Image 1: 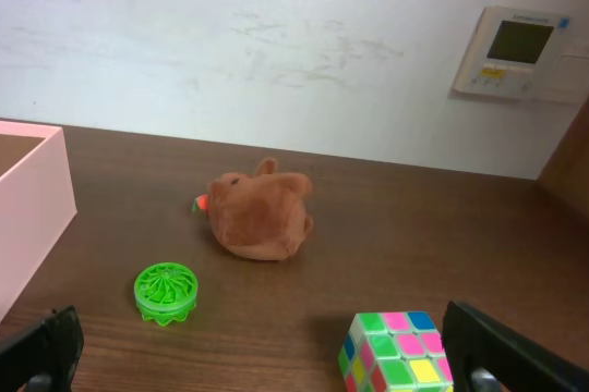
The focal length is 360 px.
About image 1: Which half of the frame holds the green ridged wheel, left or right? left
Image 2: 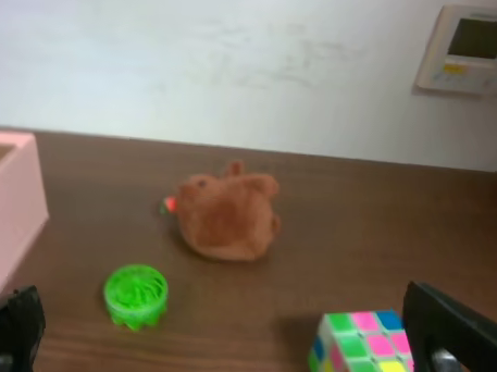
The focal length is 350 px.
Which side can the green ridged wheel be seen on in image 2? left
